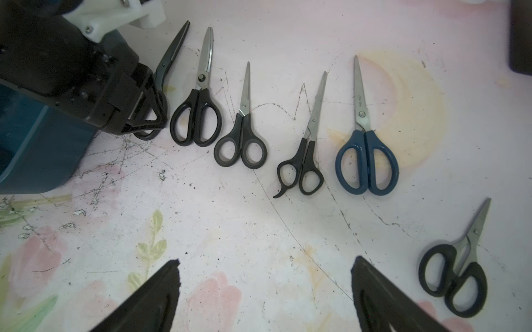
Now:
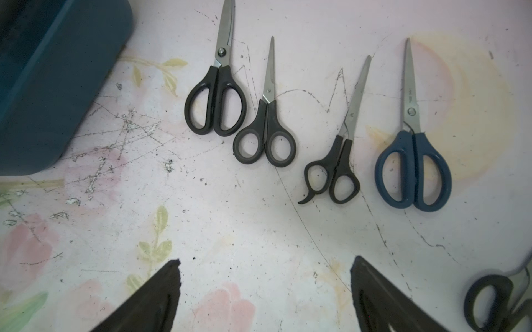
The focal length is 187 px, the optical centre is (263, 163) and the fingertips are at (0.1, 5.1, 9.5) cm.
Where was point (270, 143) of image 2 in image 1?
[245, 149]
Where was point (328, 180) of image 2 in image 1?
[297, 176]
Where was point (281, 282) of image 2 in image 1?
[262, 267]
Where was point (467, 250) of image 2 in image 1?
[418, 226]
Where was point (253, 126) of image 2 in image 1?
[231, 135]
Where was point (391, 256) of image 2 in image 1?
[355, 237]
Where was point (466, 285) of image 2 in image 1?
[419, 255]
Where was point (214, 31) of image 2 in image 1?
[196, 61]
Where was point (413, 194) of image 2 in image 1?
[367, 182]
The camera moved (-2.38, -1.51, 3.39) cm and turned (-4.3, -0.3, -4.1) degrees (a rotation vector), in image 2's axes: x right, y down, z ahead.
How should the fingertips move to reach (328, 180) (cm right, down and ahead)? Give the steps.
Same point in image 1: (297, 176)
Lens distortion: small
Without the rotation = (297, 176) rotated by (4.3, 0.3, 4.1) degrees = (297, 164)
Shift in x = 297 - 328 = -31 px
Pixels from centre = 297 - 263 = 34 px
Depth = (focal length * move right - pixels from centre * move ahead) / shift = (187 * (-2.38) - 34 * 3.39) / (-31) = (-445.06 - 115.26) / (-31) = -560.32 / (-31) = 18.1 cm
Right of the camera = (x - centre x) * depth / focal length = (328 - 263) * 18.1 / 187 = 6.3 cm
Down from the camera = (y - centre y) * depth / focal length = (180 - 163) * 18.1 / 187 = 1.6 cm
Offset = (right, down, depth) - fingertips = (6.3, 1.6, 18.1) - (0.1, 5.1, 9.5) = (6.2, -3.5, 8.6) cm
Between the fingers? no
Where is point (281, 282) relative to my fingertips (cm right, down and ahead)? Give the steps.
Same point in image 1: (262, 267)
Lens distortion: small
Without the rotation = (262, 267) rotated by (4.3, 0.3, 4.1) degrees = (256, 249)
Shift in y = 249 - 282 = -33 px
Pixels from centre = 249 - 163 = 86 px
Depth = (focal length * move down - pixels from centre * move ahead) / shift = (187 * (-1.51) - 86 * 3.39) / (-33) = (-282.37 - 291.54) / (-33) = -573.91 / (-33) = 17.4 cm
Right of the camera ≈ 1.7 cm
Down from the camera ≈ 10.4 cm
Offset = (right, down, depth) - fingertips = (1.7, 10.4, 17.4) - (0.1, 5.1, 9.5) = (1.6, 5.3, 7.9) cm
Between the fingers? no
